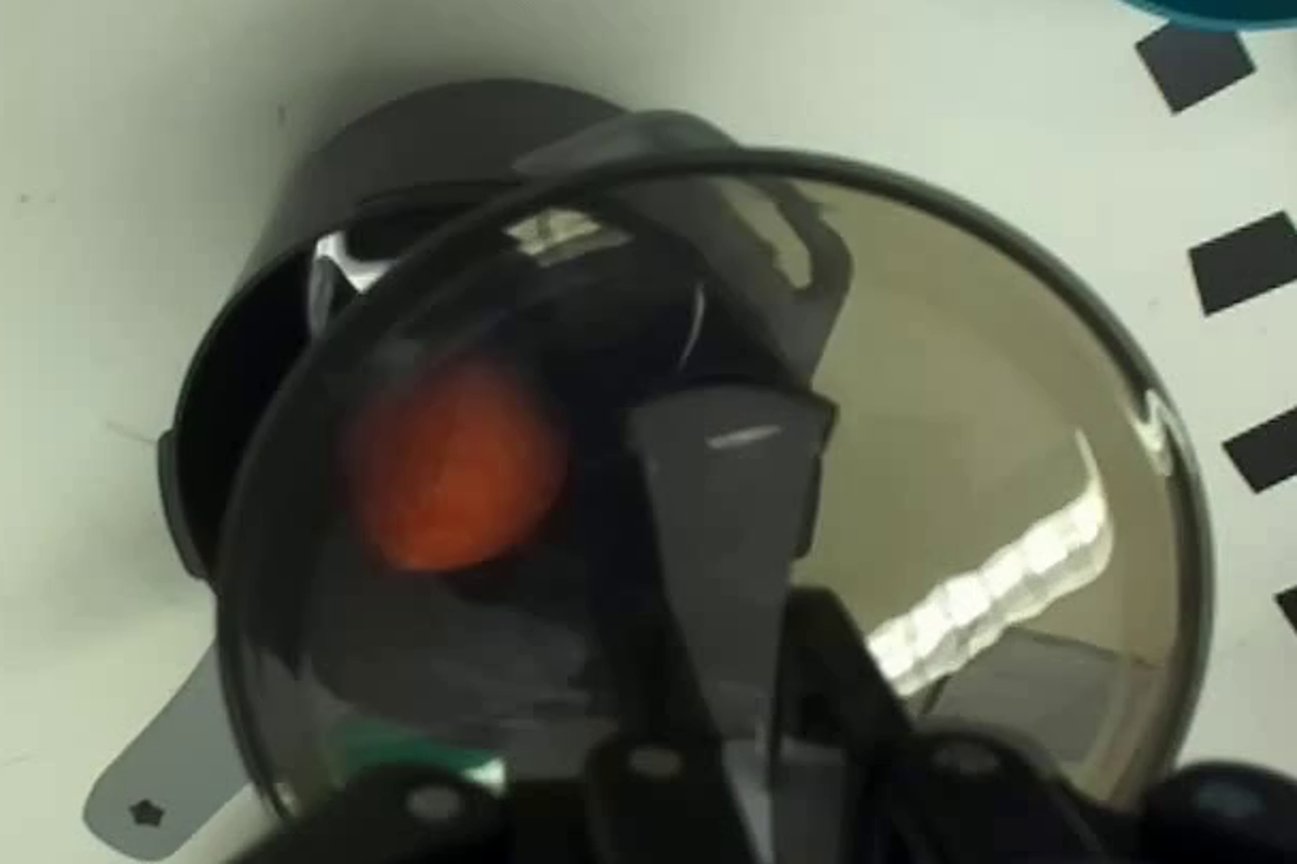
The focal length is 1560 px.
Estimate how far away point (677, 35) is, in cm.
32.8
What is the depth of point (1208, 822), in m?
0.117
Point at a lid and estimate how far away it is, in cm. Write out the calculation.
Pixel: (722, 378)
Opposite edges: (238, 484), (1189, 469)
Size in the image = √((1189 - 238)² + (484 - 469)²) = 951 px
Actual size ≈ 10.7 cm
Distance from the camera = focal length × actual size / size in the image = 1560 × 10.7 / 951 = 17.6 cm
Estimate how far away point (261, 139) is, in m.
0.340
